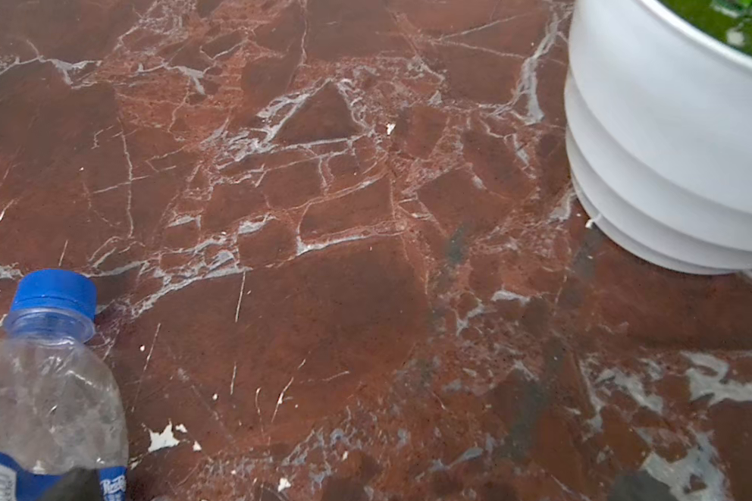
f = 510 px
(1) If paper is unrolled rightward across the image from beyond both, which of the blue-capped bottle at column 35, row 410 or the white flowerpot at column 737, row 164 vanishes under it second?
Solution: the white flowerpot
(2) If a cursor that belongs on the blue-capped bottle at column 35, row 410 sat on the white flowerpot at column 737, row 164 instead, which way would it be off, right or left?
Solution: right
